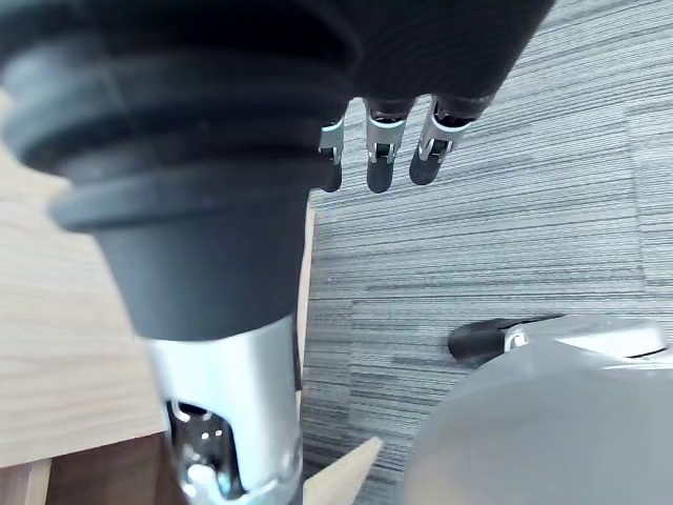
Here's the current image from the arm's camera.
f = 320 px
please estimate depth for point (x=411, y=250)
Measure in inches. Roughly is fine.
26 in.

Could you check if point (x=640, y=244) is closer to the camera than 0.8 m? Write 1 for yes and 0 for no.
1

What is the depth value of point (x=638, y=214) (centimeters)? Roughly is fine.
The depth is 48 cm.

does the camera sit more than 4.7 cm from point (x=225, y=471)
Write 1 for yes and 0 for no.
1

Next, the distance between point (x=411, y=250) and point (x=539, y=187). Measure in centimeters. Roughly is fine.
It comes to 25 cm.

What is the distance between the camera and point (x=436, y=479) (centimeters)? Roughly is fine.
12 cm, roughly.

